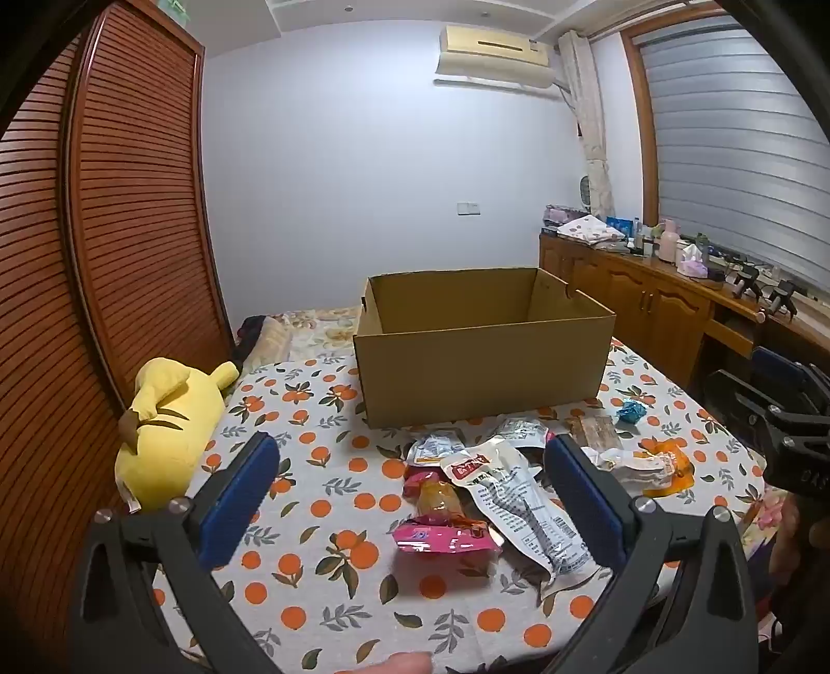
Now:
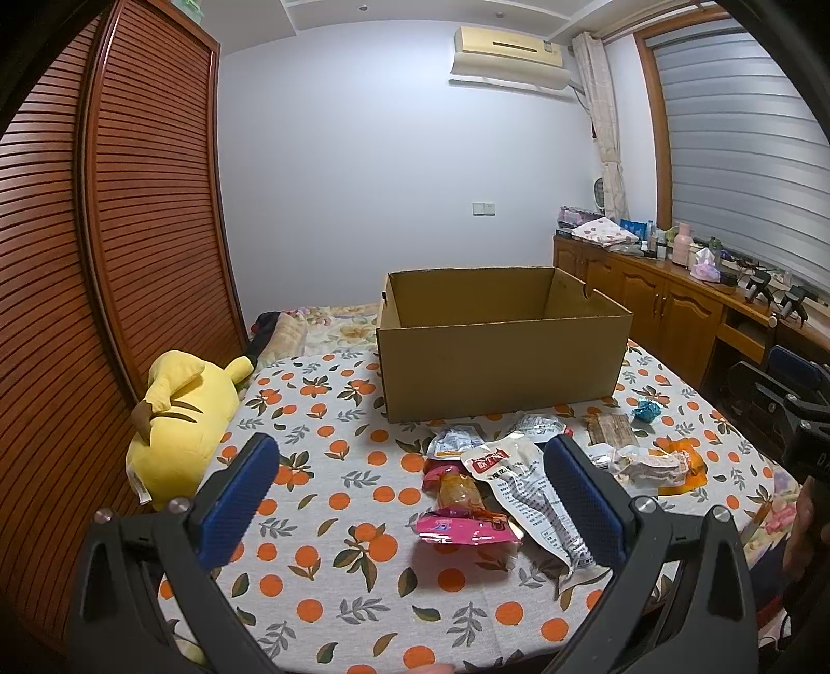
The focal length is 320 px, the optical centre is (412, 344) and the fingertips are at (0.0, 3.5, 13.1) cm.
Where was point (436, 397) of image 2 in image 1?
[416, 403]
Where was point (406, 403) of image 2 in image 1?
[385, 409]
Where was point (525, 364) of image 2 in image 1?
[505, 368]
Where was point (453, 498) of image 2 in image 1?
[432, 506]
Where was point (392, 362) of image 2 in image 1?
[371, 368]
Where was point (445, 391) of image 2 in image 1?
[425, 396]
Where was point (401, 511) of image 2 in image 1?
[381, 518]
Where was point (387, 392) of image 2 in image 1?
[366, 399]
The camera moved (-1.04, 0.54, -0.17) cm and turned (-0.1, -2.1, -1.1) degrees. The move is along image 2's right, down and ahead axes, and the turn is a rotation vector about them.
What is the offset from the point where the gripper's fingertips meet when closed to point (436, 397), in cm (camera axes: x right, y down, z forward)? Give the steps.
In image 1: (416, 403)
Lens distortion: small
Corrected for the turn = (416, 403) rotated by (0.1, 2.1, 1.1) degrees = (427, 403)
Disparity in x = 427 - 436 = -9 px, too small to triangulate
Depth by eye ≈ 34.7 cm
Right of the camera ≈ 2.6 cm
Down from the camera ≈ 5.9 cm
From the fingertips = (right, down, depth) - fingertips = (2.6, 5.9, 34.7) - (0.0, 3.5, 13.1) = (2.6, 2.4, 21.6) cm
Would closing now pinch that exact spot? no
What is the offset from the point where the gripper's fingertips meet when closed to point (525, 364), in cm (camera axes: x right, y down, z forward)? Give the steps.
In image 1: (505, 368)
Lens distortion: small
Corrected for the turn = (505, 368) rotated by (0.1, 2.1, 1.1) degrees = (517, 370)
Disparity in x = 517 - 525 = -8 px, too small to triangulate
Depth by eye ≈ 33.1 cm
Right of the camera ≈ 12.2 cm
Down from the camera ≈ 2.1 cm
From the fingertips = (right, down, depth) - fingertips = (12.2, 2.1, 33.1) - (0.0, 3.5, 13.1) = (12.2, -1.4, 20.0) cm
Would closing now pinch that exact spot? no
